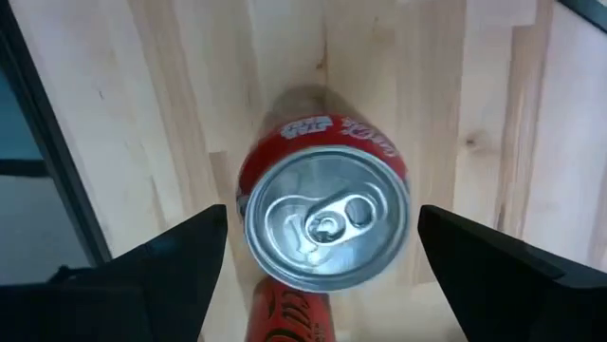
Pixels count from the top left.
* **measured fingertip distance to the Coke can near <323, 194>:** 1.7 cm
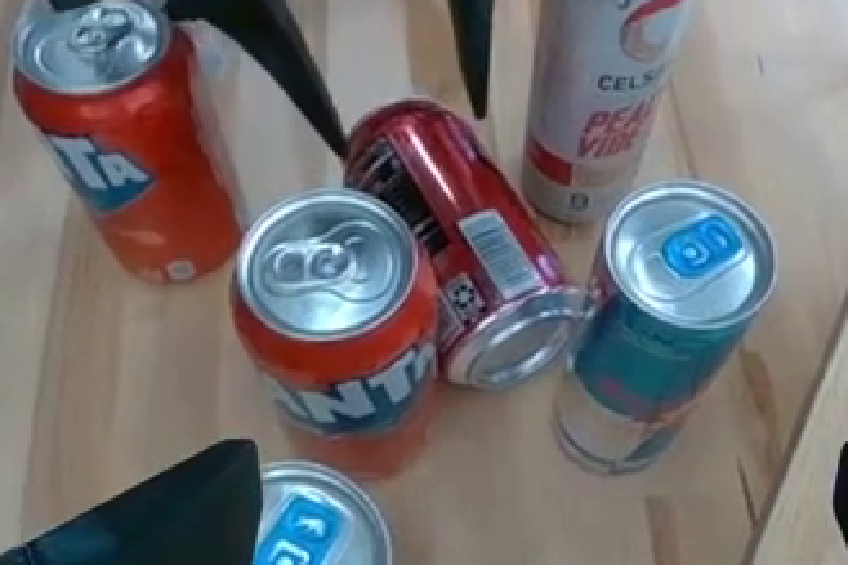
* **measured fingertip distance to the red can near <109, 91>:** 24.4 cm
